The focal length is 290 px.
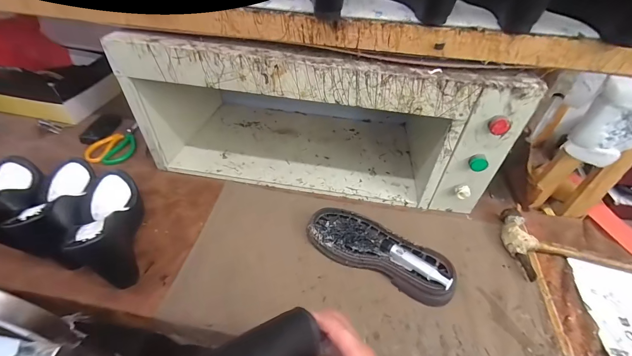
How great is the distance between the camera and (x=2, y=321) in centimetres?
32.1

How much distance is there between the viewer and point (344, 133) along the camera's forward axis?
77.0cm

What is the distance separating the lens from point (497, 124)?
438mm

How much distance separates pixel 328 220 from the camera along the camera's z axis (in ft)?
1.79

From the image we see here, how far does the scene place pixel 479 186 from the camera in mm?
541

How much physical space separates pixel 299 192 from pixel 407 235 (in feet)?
0.77

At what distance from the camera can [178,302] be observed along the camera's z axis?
446 mm

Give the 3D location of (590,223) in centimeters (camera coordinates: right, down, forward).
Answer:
(53.0, 8.9, 56.3)

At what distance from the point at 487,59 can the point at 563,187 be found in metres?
0.35

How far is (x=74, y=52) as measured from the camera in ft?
2.68

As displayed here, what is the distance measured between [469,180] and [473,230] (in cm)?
10.9

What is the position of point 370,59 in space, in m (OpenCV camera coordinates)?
(0.083, -0.181, 0.445)

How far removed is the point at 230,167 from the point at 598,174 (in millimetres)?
693

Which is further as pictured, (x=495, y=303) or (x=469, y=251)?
(x=469, y=251)

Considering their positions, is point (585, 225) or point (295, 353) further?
point (585, 225)

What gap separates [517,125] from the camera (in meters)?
0.46

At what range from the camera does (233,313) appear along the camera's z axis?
1.428 feet

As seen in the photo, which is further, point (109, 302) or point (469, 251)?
point (469, 251)

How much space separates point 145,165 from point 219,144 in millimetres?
166

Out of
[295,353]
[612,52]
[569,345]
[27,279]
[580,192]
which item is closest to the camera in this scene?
[295,353]

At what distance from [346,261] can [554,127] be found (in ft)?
2.02

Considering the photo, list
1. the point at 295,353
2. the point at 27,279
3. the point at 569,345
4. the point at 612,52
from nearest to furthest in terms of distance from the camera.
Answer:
1. the point at 295,353
2. the point at 612,52
3. the point at 569,345
4. the point at 27,279

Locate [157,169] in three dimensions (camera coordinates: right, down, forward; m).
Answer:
(-0.347, -0.019, 0.639)
